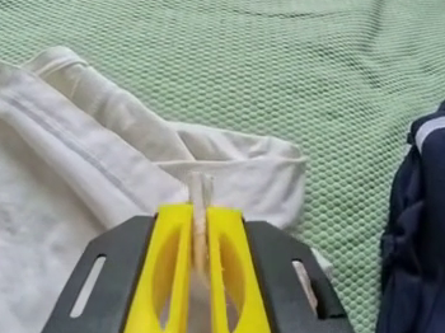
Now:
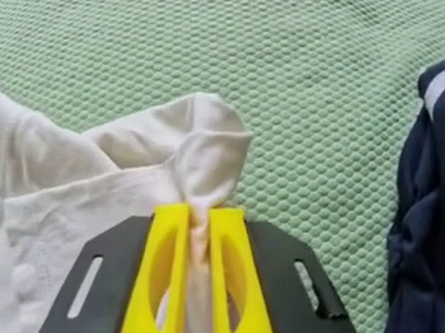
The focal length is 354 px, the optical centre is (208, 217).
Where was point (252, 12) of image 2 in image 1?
[291, 59]
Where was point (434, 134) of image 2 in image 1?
[421, 161]
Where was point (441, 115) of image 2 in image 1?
[428, 148]
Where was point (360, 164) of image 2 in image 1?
[363, 181]
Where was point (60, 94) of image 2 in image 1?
[133, 83]
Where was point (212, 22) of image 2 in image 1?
[261, 59]
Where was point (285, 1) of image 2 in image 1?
[315, 57]
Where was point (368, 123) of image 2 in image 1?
[370, 155]
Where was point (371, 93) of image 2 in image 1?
[373, 134]
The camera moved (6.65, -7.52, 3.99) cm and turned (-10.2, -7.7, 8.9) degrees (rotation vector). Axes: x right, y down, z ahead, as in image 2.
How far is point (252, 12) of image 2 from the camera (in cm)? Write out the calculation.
In image 1: (291, 59)
Lens distortion: too large to triangulate
Depth by eye ≈ 27.7 cm
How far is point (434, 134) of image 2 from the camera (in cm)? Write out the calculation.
In image 1: (421, 161)
Lens distortion: too large to triangulate
Depth by eye ≈ 20.6 cm
